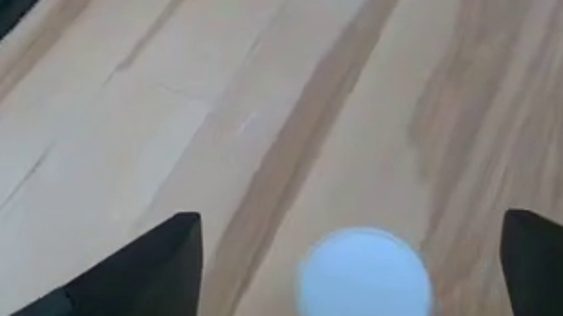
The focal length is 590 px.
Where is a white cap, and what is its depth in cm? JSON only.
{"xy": [366, 287], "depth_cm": 11.4}
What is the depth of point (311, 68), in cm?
22.4
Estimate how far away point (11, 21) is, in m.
0.247
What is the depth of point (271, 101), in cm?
21.7
